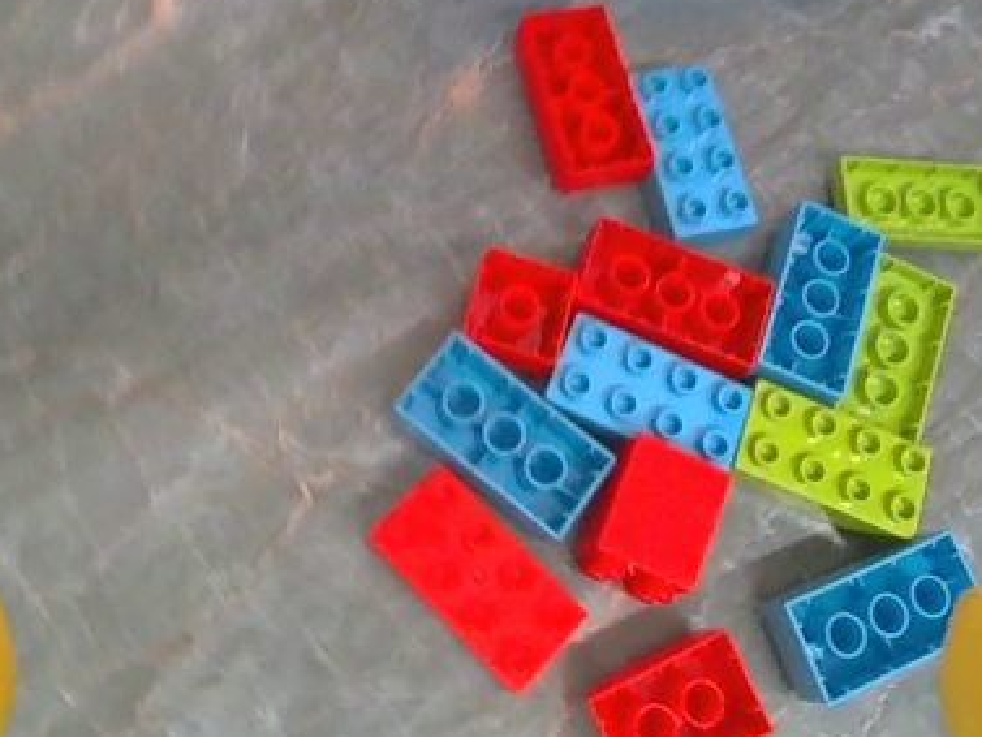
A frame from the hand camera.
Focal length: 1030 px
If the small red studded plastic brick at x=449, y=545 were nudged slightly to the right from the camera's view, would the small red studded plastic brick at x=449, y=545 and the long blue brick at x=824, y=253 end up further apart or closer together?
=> Closer together
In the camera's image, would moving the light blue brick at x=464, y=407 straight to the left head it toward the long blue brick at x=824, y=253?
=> No
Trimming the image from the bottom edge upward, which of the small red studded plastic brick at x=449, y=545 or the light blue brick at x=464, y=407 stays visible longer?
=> The light blue brick
